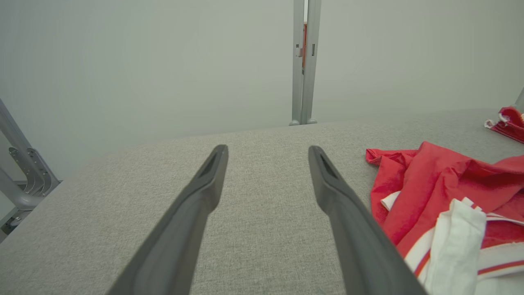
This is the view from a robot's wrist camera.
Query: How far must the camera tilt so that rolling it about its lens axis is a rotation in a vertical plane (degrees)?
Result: 33°
